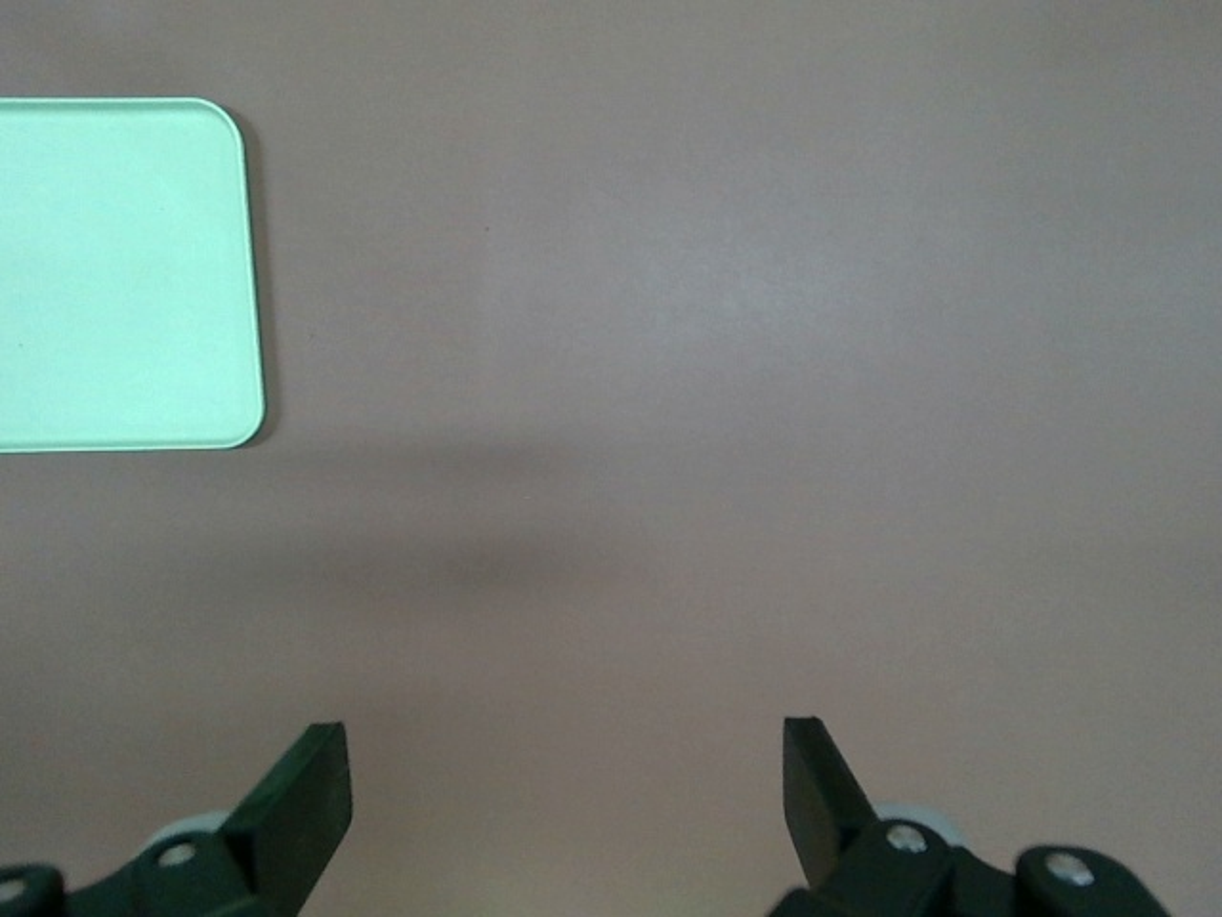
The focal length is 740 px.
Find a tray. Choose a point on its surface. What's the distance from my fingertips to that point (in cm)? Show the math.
Where the fingertips would meet: pixel (567, 730), depth: about 16.4 cm
Tray: pixel (128, 323), depth: about 58.2 cm
Ahead = object depth - fingertip depth = 58.2 - 16.4 = 41.8 cm
Right of the fingertips: about -37.6 cm
Down from the fingertips: about -16.9 cm
Straight-line distance = sqrt(ahead^2 + right^2 + down^2) = sqrt(41.8^2 + (-37.6)^2 + (-16.9)^2) = 58.7 cm
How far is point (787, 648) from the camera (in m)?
0.631
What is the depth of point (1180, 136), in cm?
57.1
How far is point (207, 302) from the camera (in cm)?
58.0
